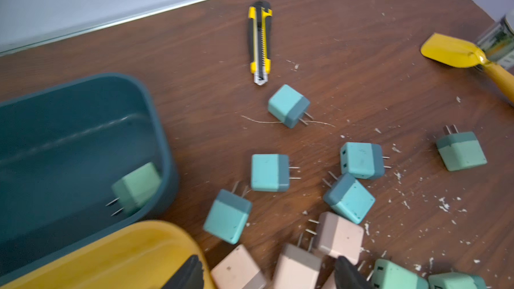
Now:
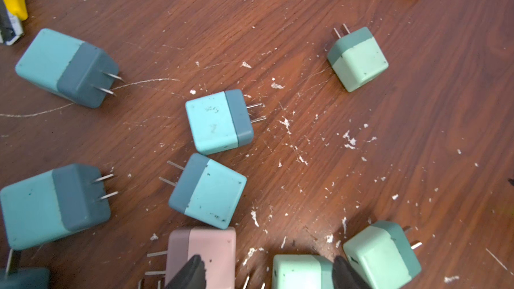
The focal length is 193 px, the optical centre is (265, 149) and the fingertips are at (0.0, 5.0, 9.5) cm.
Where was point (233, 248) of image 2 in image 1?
[361, 237]
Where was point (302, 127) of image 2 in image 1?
[409, 182]
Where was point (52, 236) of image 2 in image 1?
[269, 188]
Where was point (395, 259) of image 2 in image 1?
out of view
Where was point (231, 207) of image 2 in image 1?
[364, 212]
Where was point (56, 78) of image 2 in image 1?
[287, 110]
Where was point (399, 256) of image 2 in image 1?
out of view
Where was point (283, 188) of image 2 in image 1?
[389, 217]
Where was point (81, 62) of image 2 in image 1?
[300, 105]
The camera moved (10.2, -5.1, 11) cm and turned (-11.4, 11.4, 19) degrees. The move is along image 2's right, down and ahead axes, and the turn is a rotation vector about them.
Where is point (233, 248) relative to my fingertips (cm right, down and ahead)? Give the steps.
Match in image 1: (361, 237)
Lens distortion: small
With the camera's turn undone = (361, 237) rotated by (11.4, -11.4, -19) degrees = (328, 165)
Parallax in x = 328 − 233 = 95 px
Pixels from centre = 328 − 265 = 63 px
Depth = (focal length × move right − pixels from centre × move ahead) ÷ parallax = (193 × 10.2 − 63 × 11) ÷ 95 = (1968.6 − 693) ÷ 95 = 1275.6 ÷ 95 = 13.4 cm
Right of the camera ≈ -2.2 cm
Down from the camera ≈ 6.4 cm
Offset = (right, down, depth) − fingertips = (-2.2, 6.4, 13.4) − (0.0, 5.0, 9.5) = (-2.2, 1.4, 3.9) cm
Between the fingers? no
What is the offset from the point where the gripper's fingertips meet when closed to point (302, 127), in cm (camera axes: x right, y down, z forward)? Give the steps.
Match in image 1: (409, 182)
Lens distortion: small
With the camera's turn undone = (409, 182) rotated by (11.4, -11.4, -19) degrees = (354, 105)
Parallax in x = 354 − 302 = 52 px
Pixels from centre = 354 − 265 = 89 px
Depth = (focal length × move right − pixels from centre × move ahead) ÷ parallax = (193 × 10.2 − 89 × 11) ÷ 52 = (1968.6 − 979) ÷ 52 = 989.6 ÷ 52 = 19.0 cm
Right of the camera ≈ 3.7 cm
Down from the camera ≈ -2.0 cm
Offset = (right, down, depth) − fingertips = (3.7, -2.0, 19.0) − (0.0, 5.0, 9.5) = (3.7, -7.0, 9.5) cm
Between the fingers? no
